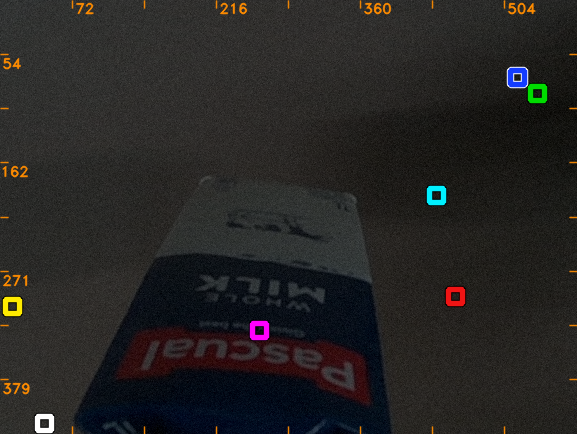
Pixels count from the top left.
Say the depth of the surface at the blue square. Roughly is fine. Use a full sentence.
The depth at the surface at the blue square is 17 inches.
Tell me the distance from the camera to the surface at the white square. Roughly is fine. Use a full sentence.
From the viewpoint of this photo, the surface at the white square is 21 inches away.
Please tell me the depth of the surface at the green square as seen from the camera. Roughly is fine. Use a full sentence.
The distance between the lens and the surface at the green square is 17 inches.
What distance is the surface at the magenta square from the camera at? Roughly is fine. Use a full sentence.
In this image, the depth of the surface at the magenta square is roughly 6 inches.
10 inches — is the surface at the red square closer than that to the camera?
no
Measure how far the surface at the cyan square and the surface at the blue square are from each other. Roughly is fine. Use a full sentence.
The surface at the cyan square and the surface at the blue square sit about 4 inches from each other.
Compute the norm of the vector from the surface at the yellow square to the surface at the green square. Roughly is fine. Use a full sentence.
The real-world distance between the surface at the yellow square and the surface at the green square is approximately 17 inches.
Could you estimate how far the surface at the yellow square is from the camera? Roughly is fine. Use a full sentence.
The surface at the yellow square lies at roughly 19 inches from the camera.
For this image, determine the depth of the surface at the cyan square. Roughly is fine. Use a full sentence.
The range from the camera to the surface at the cyan square is 19 inches.
